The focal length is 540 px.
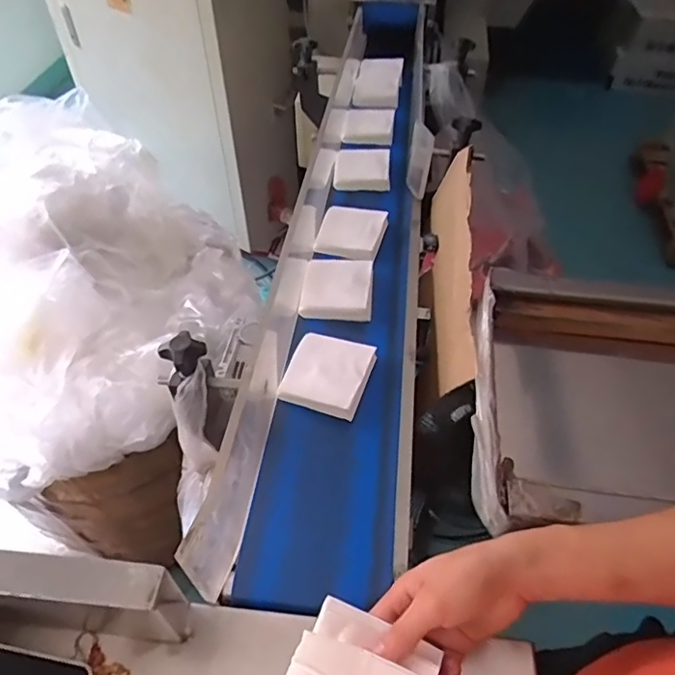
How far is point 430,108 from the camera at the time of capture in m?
1.14

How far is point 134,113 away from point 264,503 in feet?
5.75

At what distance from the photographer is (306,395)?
609mm

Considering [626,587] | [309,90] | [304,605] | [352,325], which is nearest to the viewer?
[626,587]

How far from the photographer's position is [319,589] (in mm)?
502

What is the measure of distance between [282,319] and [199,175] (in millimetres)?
1402

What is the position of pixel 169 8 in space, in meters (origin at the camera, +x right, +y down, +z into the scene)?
(-0.455, -0.891, 1.476)

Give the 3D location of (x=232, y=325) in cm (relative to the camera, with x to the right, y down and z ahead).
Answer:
(-15.9, -1.7, 82.2)

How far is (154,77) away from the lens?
1708 millimetres

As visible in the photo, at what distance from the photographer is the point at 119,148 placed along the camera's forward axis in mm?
875

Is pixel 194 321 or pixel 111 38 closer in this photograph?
pixel 194 321

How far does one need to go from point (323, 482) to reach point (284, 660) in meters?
0.17

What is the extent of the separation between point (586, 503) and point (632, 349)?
0.900ft

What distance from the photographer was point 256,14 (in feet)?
4.90

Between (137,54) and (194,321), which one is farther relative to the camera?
(137,54)

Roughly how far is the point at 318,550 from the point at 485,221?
1367mm

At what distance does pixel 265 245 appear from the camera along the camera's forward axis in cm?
215.1

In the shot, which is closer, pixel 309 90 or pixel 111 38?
pixel 309 90

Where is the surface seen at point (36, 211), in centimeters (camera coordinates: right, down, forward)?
(-45.7, -19.0, 82.4)

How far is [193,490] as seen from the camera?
720 mm

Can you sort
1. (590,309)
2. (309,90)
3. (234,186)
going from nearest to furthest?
(590,309)
(309,90)
(234,186)

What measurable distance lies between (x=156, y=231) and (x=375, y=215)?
1.276 ft

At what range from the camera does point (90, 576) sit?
400mm
